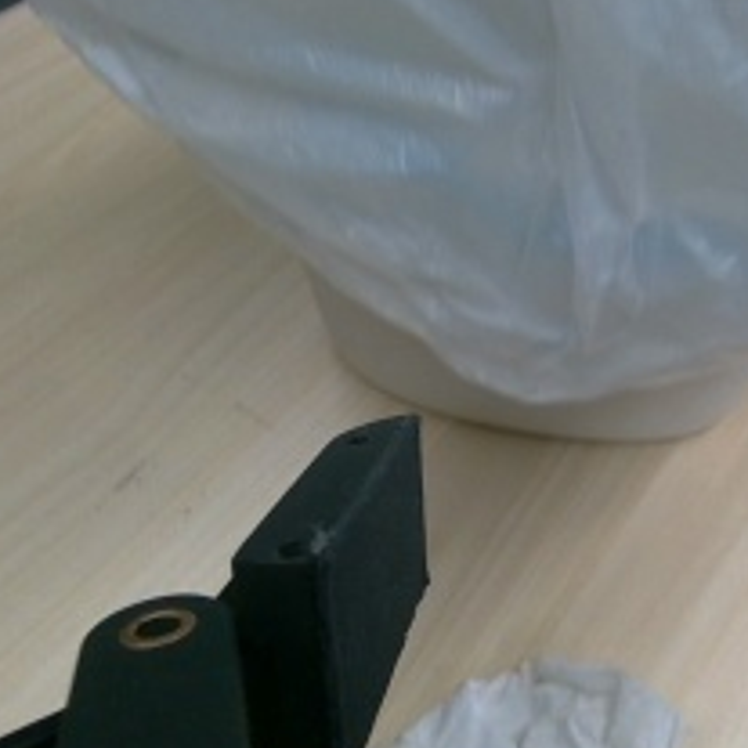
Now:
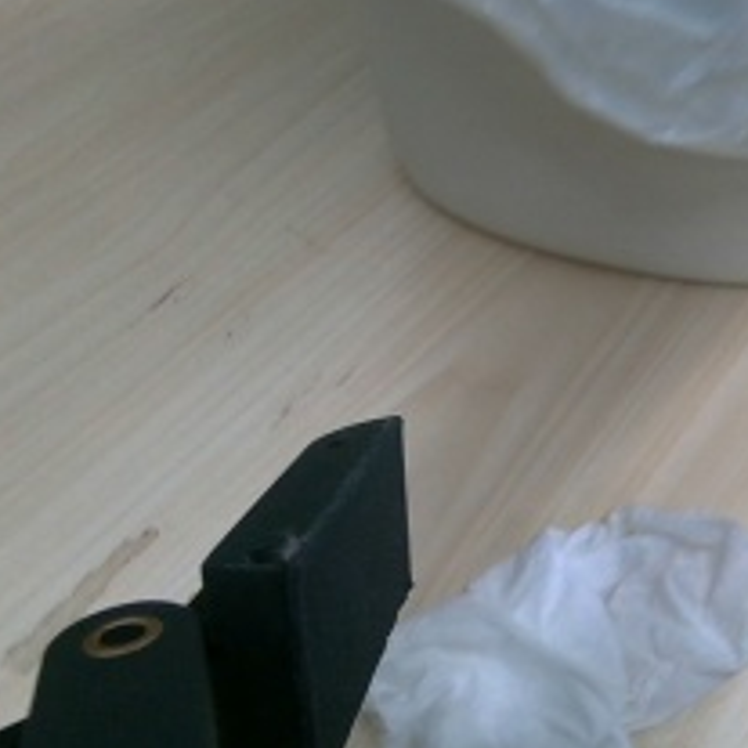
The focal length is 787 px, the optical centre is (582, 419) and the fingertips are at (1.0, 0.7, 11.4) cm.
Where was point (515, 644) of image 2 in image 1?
out of view
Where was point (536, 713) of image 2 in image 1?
out of view
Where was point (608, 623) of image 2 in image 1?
out of view
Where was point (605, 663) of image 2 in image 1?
out of view
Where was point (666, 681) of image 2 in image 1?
out of view
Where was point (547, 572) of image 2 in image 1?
[468, 721]
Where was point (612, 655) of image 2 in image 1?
out of view
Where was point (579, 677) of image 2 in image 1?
out of view
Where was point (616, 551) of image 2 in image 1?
[526, 698]
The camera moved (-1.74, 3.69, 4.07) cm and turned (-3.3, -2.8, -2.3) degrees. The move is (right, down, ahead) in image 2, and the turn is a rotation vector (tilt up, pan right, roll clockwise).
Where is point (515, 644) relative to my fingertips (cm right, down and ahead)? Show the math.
Same point in image 1: out of view, so can't triangulate
Depth ≈ 19.4 cm
Right of the camera = (x - centre x) * depth / focal length = (515 - 582) * 19.4 / 787 = -1.7 cm
Down from the camera = (y - centre y) * depth / focal length = (644 - 419) * 19.4 / 787 = 5.5 cm
Offset = (right, down, depth) - fingertips = (-1.7, 5.5, 19.4) - (1.0, 0.7, 11.4) = (-2.7, 4.8, 8.0) cm
Between the fingers? no
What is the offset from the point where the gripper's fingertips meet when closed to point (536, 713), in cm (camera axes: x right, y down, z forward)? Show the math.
Same point in image 1: out of view, so can't triangulate
Depth ≈ 18.7 cm
Right of the camera = (x - centre x) * depth / focal length = (536 - 582) * 18.7 / 787 = -1.1 cm
Down from the camera = (y - centre y) * depth / focal length = (713 - 419) * 18.7 / 787 = 7.0 cm
Offset = (right, down, depth) - fingertips = (-1.1, 7.0, 18.7) - (1.0, 0.7, 11.4) = (-2.1, 6.3, 7.3) cm
Between the fingers? no
